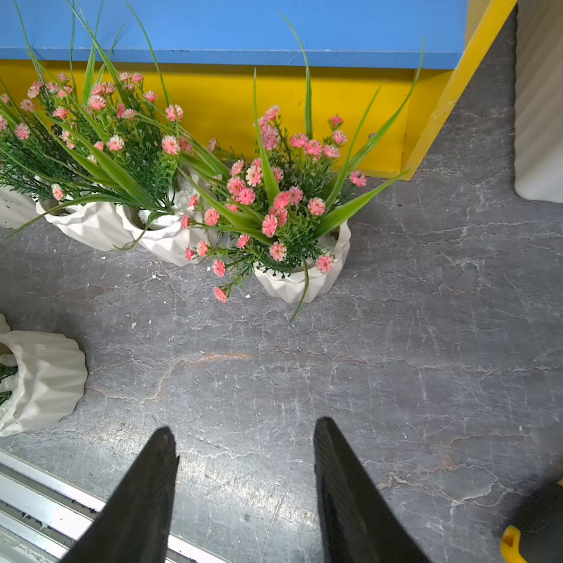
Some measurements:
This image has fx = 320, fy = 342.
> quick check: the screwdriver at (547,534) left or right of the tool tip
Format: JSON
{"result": "right"}
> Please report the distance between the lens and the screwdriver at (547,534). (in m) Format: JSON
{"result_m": 0.220}
